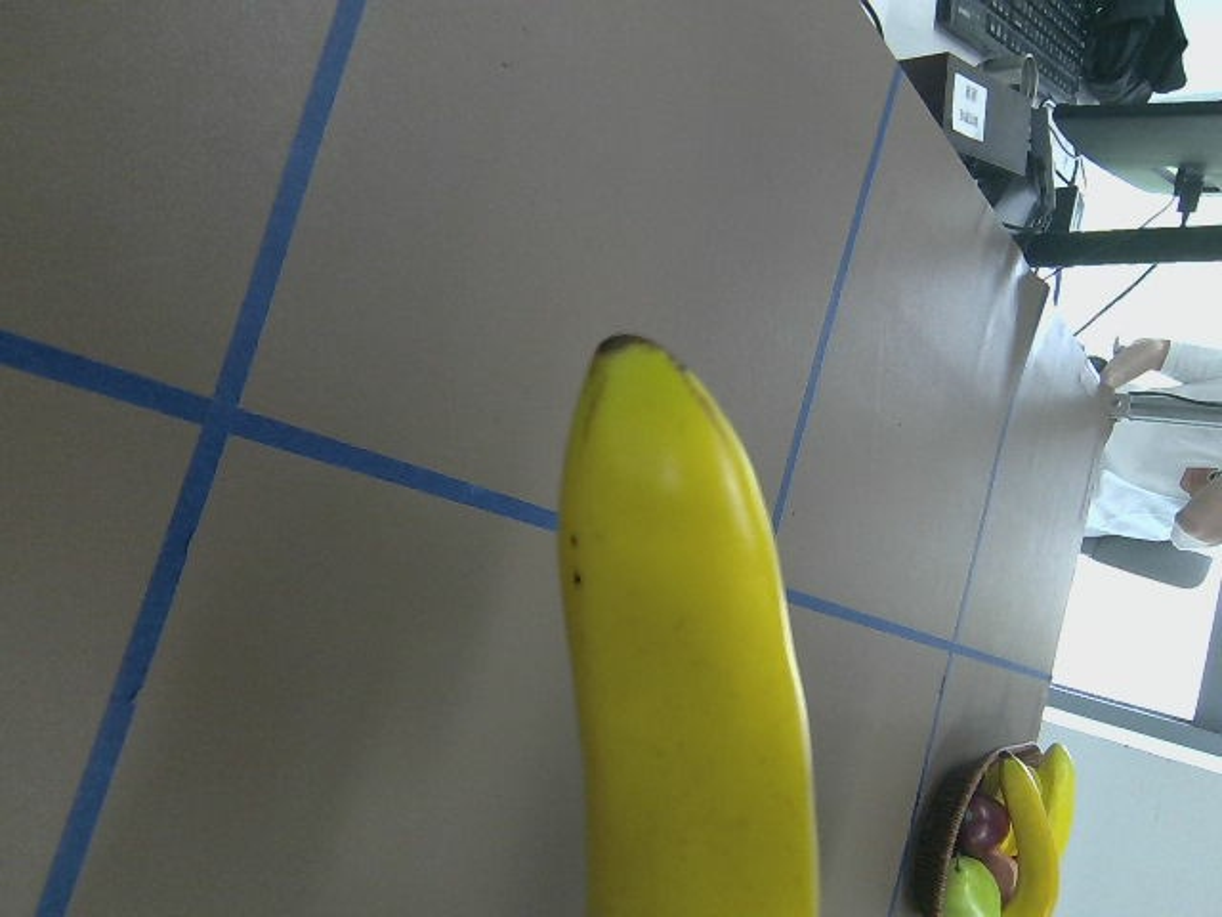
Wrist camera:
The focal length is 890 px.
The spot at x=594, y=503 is 22.8 centimetres above the work surface.
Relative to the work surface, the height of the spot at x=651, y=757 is 24.4 centimetres.
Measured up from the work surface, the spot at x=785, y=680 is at 25.2 centimetres.
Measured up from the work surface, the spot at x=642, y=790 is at 24.3 centimetres.
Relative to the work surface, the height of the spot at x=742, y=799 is 25.5 centimetres.
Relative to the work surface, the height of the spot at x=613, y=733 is 23.7 centimetres.
